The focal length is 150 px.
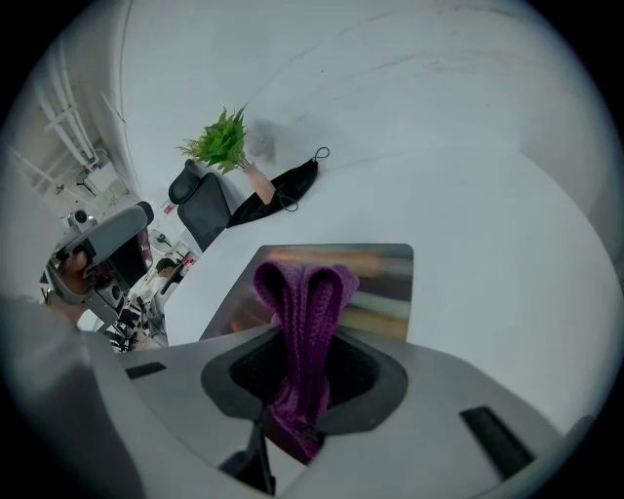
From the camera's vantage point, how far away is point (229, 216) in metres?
0.74

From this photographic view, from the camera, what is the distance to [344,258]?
0.16 meters

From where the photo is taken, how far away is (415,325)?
0.298ft

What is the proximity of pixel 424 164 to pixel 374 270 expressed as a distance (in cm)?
26.3

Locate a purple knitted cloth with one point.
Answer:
(307, 323)

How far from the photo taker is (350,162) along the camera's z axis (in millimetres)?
374

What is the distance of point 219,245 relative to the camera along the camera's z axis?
1.413 ft

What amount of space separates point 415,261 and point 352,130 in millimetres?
361

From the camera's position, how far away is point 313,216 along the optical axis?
10.48 inches

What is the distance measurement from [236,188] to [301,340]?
80.3 centimetres

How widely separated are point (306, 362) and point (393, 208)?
20.5cm

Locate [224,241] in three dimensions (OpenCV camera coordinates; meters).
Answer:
(-0.276, -0.030, 0.432)

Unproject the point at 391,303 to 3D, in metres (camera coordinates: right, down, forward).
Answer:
(0.065, 0.043, 0.107)

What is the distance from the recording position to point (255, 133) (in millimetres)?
403

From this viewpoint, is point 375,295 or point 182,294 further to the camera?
point 182,294

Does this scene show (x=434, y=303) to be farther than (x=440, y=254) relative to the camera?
No

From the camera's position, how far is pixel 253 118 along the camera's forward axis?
1.180 ft
